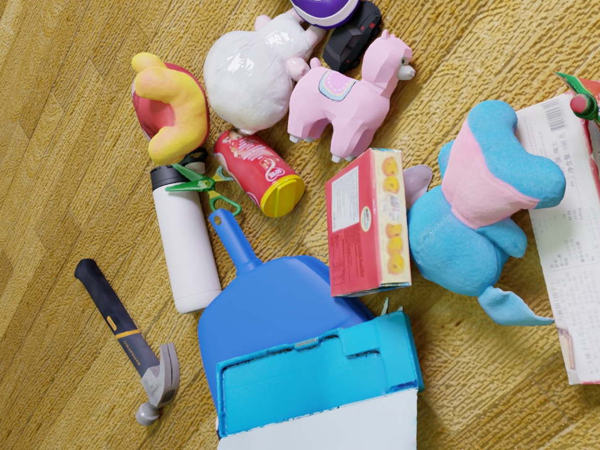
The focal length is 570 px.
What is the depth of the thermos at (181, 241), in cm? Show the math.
Edge pixels: (186, 157), (203, 310)
Actual size across the view ≈ 22.8 cm
Size in pixels = √((203 − 186)² + (310 − 157)²) = 154 px
Depth = focal length × actual size / size in pixels = 570 × 22.8 / 154 = 84.4 cm
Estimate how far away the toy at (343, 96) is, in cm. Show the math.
Edge pixels: (385, 30), (315, 140)
Actual size across the view ≈ 15.3 cm
Size in pixels = √((385 − 315)² + (140 − 30)²) = 130 px
Depth = focal length × actual size / size in pixels = 570 × 15.3 / 130 = 67.1 cm
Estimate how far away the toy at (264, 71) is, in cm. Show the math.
Edge pixels: (294, 8), (233, 126)
Actual size across the view ≈ 17.0 cm
Size in pixels = √((294 − 233)² + (126 − 8)²) = 133 px
Depth = focal length × actual size / size in pixels = 570 × 17.0 / 133 = 72.9 cm
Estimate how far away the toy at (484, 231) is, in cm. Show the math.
Edge pixels: (495, 99), (495, 323)
Actual size across the view ≈ 21.9 cm
Size in pixels = 323 − 99 = 224 px
Depth = focal length × actual size / size in pixels = 570 × 21.9 / 224 = 55.7 cm
